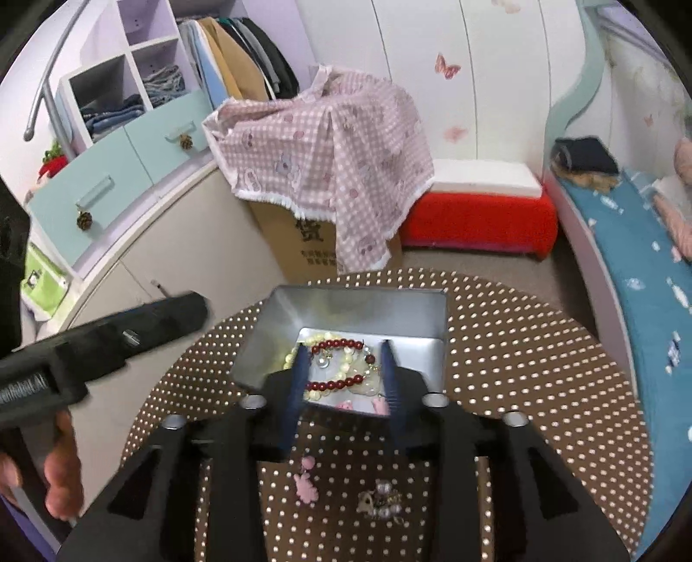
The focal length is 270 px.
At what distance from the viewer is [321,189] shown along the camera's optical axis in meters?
0.693

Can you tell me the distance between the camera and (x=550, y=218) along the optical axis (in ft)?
2.879

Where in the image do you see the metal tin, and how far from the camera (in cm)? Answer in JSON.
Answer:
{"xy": [346, 308], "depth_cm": 22.3}

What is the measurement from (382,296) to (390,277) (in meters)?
0.099

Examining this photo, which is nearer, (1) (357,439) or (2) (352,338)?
(1) (357,439)

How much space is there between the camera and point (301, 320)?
0.845ft

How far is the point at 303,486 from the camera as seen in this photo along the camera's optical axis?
0.159 metres

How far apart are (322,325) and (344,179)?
491 mm

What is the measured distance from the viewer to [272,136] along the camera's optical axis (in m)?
0.646

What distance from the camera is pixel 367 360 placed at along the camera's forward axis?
21.5cm

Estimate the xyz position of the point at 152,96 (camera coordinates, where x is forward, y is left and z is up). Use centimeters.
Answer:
(55.9, 64.5, 65.8)

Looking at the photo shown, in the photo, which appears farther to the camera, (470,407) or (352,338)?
(352,338)

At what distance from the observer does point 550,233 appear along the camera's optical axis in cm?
92.4

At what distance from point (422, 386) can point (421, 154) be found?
1161mm

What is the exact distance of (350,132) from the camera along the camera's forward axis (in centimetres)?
62.0

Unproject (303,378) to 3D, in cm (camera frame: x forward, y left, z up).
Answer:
(10.1, 1.5, -3.5)

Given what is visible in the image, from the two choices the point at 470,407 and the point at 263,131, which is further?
the point at 263,131

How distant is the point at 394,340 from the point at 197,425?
0.193m

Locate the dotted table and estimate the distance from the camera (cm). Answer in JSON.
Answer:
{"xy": [540, 410], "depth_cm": 15.2}
